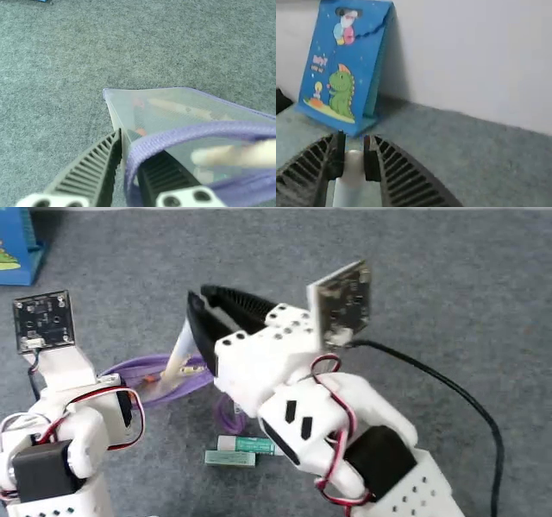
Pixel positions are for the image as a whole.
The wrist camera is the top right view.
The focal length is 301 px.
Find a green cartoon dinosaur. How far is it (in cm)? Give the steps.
Position in the image: (341, 94)
Opposite edges: (341, 64), (341, 115)
Size in the image = 115 - 64 = 51 px
True size ≈ 9.8 cm
Depth = focal length × true size / size in the image = 301 × 9.8 / 51 = 57.8 cm
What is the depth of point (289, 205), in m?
0.08
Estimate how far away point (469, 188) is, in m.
0.41
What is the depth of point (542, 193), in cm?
37.9
